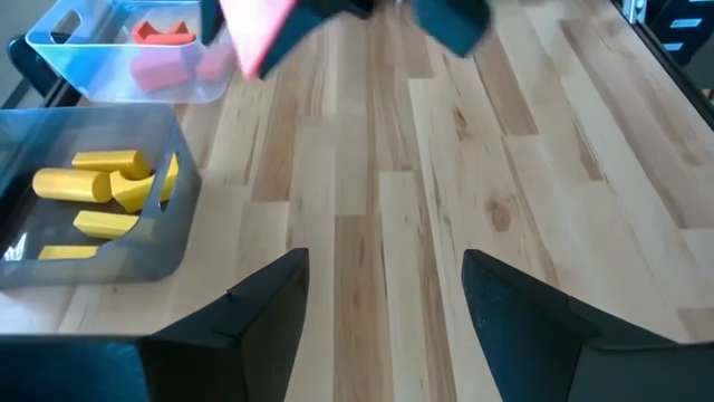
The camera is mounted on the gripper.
### How far must the jaws travel forward to reach the level of the yellow bar at x=103, y=225 in centimeters? Leave out the unit.
19

### How much space is there between your fingertips and the yellow bar-shaped block at x=70, y=184 in centimeters? Leave out the unit.
36

### What direction, left or right, puts the gripper in line with the yellow bar at x=103, y=225?
left

